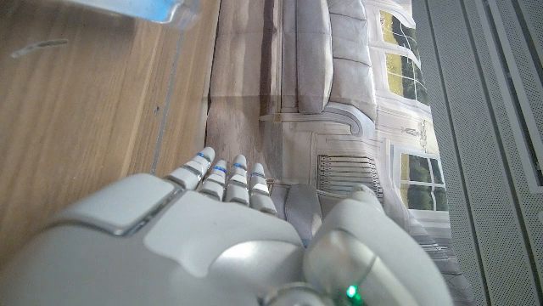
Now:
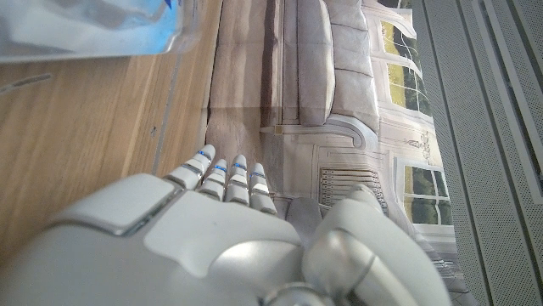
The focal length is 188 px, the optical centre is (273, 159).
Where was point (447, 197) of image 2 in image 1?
[443, 185]
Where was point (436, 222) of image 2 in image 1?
[431, 208]
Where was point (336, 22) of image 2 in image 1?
[335, 12]
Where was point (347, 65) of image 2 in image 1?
[345, 54]
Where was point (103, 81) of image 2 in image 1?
[112, 54]
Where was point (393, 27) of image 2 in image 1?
[392, 17]
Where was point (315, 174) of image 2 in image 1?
[313, 161]
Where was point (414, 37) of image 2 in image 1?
[413, 27]
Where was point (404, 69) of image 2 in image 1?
[402, 58]
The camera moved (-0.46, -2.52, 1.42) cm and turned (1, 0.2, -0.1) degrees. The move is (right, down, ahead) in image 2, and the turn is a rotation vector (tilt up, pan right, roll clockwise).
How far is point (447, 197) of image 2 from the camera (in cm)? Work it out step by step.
Same point in image 1: (443, 185)
Lens distortion: small
Corrected for the turn = (443, 185) rotated by (-1, -0.2, 0.1) degrees = (442, 189)
Parallax in y = 189 - 197 = -8 px, too small to triangulate
Depth: about 63.5 cm
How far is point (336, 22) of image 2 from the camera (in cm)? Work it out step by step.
Same point in image 1: (335, 12)
Lens distortion: small, but non-square pixels can throw off triangulation
Depth: about 67.5 cm
